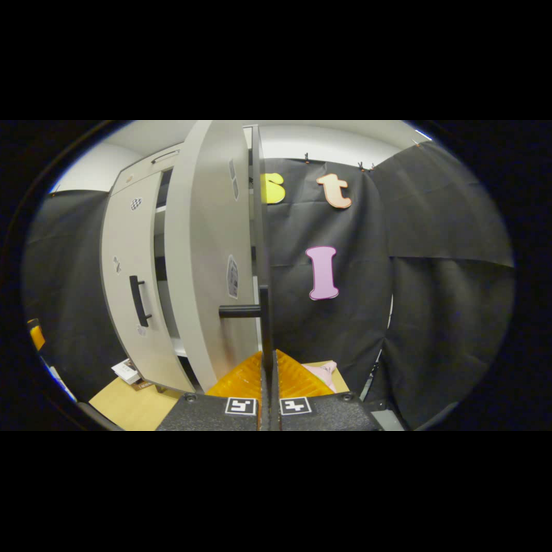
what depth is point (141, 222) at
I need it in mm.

293

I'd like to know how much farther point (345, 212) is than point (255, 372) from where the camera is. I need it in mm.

754

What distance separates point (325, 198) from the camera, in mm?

834

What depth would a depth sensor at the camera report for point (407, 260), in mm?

725

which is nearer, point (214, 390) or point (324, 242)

point (214, 390)

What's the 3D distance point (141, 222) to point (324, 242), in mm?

814

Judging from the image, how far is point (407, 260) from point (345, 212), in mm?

478

